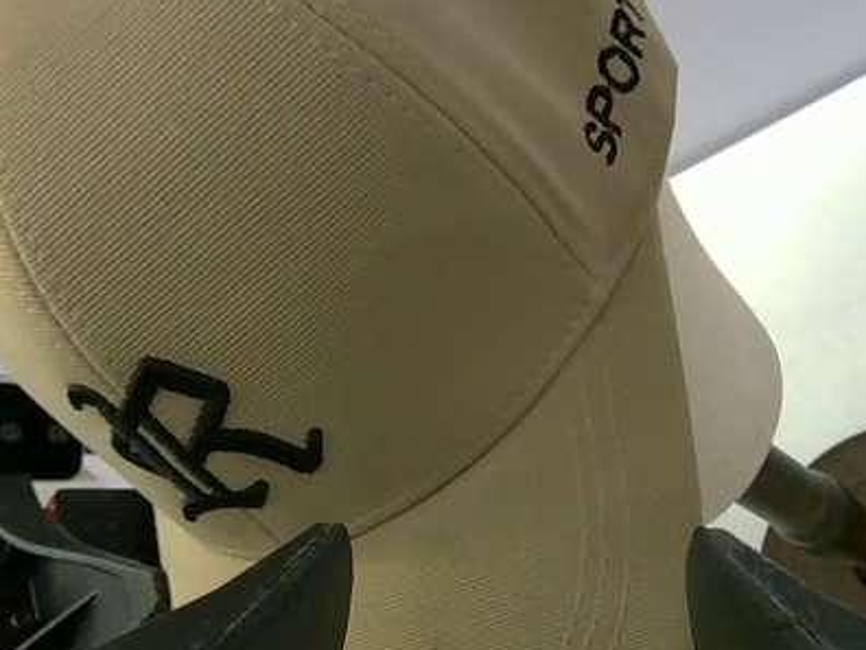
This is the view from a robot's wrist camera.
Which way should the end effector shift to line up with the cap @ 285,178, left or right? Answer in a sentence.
Pretty sure it's left.
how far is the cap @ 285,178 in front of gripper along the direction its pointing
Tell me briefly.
Estimated 5.4 centimetres.
